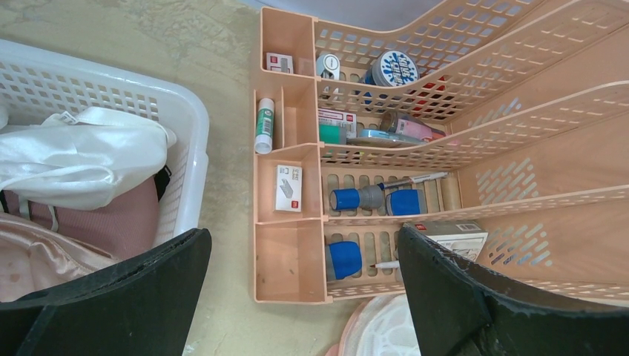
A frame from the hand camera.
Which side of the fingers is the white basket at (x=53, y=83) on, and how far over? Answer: Should be 22.6 centimeters left.
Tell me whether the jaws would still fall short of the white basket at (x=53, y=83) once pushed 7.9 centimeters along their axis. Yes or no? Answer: yes
